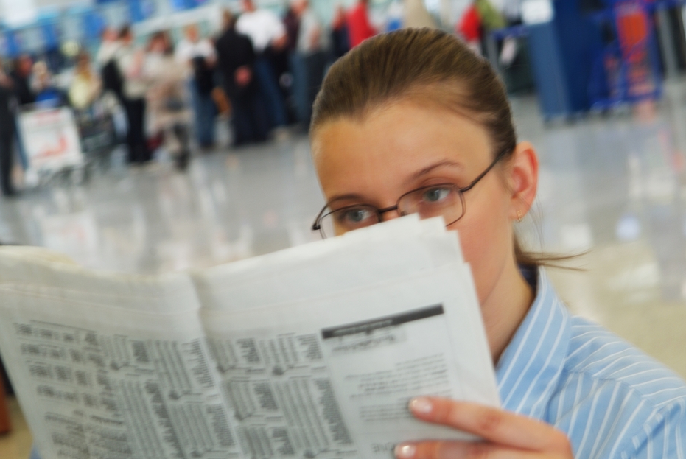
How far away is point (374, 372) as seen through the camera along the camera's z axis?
0.69m

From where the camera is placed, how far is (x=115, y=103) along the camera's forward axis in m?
12.6

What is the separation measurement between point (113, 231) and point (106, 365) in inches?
236

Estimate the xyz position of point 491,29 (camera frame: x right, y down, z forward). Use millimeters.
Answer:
(1905, -2565, 11001)

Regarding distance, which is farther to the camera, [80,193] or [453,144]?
[80,193]

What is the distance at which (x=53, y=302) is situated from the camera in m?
0.86

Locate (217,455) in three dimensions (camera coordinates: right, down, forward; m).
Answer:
(-0.12, 0.21, 0.79)

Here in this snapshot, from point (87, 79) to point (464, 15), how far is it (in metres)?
5.30

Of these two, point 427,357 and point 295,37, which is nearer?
point 427,357

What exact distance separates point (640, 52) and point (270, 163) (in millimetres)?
3865

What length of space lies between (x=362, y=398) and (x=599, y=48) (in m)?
7.80

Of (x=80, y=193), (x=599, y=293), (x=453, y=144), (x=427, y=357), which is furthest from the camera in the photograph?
(x=80, y=193)

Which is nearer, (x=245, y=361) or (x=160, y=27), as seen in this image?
(x=245, y=361)

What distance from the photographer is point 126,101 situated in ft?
37.9

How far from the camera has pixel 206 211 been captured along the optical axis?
6778 millimetres

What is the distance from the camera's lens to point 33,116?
10.9 metres

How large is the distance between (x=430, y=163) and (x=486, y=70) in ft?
0.93

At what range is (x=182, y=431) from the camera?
802 mm

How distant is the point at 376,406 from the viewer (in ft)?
2.28

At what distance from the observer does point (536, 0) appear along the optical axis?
7799 mm

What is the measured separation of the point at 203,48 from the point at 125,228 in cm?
800

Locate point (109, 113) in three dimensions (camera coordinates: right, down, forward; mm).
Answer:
(-3434, -1712, 12688)

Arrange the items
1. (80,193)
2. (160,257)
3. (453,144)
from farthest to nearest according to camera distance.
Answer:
1. (80,193)
2. (160,257)
3. (453,144)
